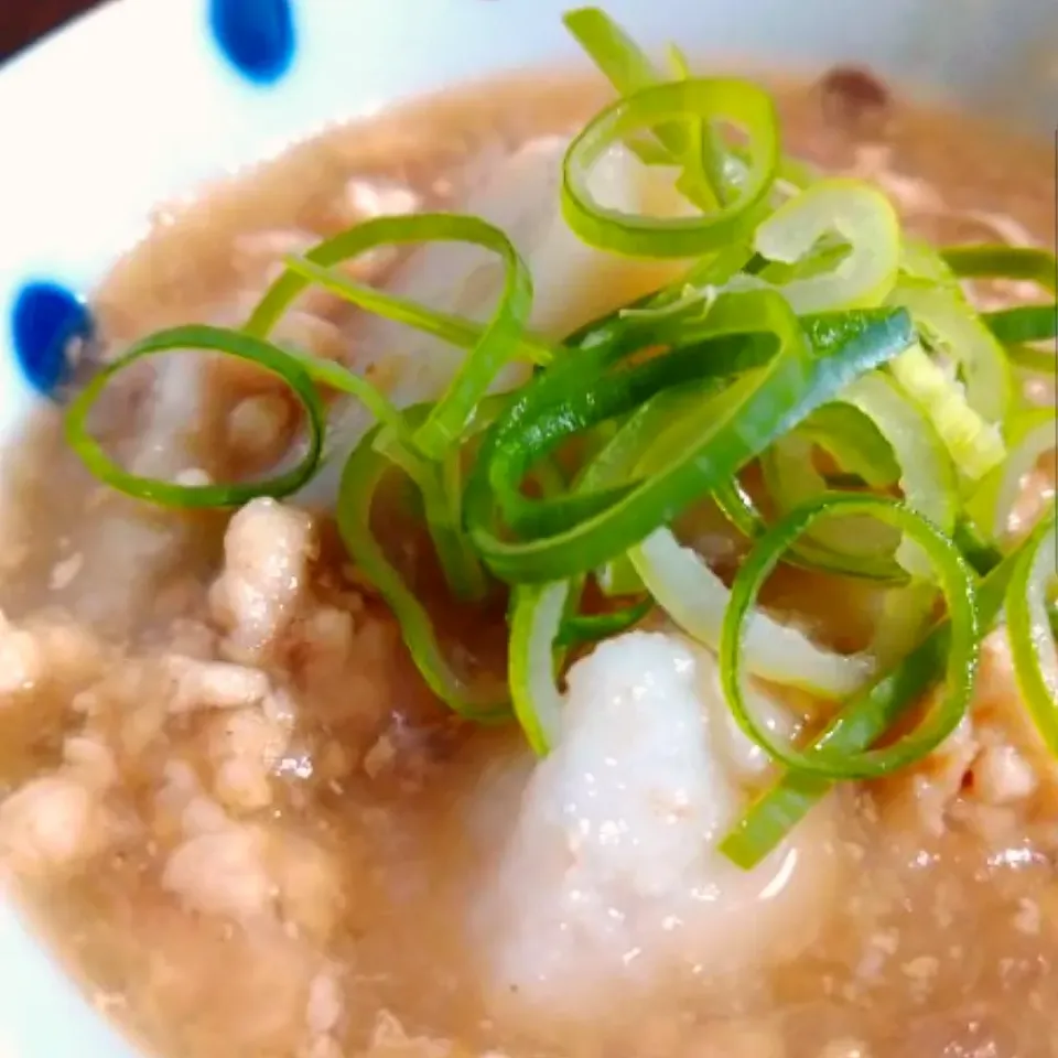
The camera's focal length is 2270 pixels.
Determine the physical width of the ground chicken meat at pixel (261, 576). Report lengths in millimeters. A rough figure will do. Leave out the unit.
6

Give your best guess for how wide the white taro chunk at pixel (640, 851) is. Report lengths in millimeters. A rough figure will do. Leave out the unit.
24

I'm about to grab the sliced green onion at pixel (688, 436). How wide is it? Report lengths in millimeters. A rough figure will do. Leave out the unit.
13

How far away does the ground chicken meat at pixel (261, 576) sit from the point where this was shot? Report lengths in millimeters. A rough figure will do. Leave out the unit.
173

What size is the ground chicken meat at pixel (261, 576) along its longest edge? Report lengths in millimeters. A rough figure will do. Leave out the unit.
12

